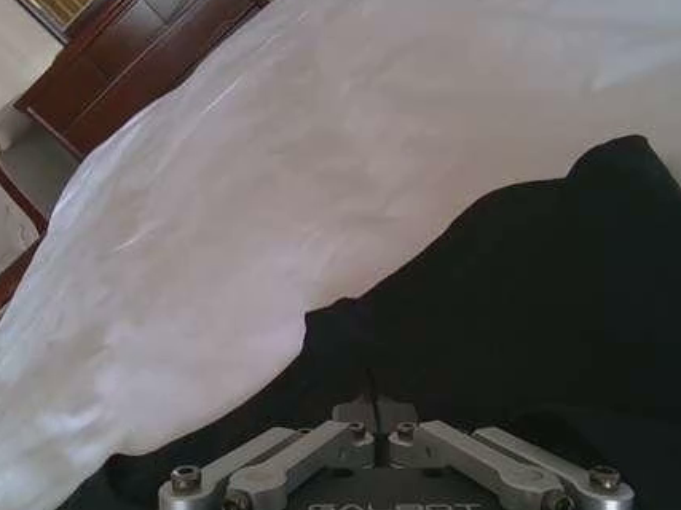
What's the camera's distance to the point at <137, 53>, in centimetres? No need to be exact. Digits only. 279
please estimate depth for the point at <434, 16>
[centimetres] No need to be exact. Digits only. 54
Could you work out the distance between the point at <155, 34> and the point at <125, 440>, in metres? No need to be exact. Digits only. 2.67
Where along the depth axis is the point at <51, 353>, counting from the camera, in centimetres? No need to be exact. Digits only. 61
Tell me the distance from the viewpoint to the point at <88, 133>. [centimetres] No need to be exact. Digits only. 292
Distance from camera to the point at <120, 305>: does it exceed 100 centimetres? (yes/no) No.
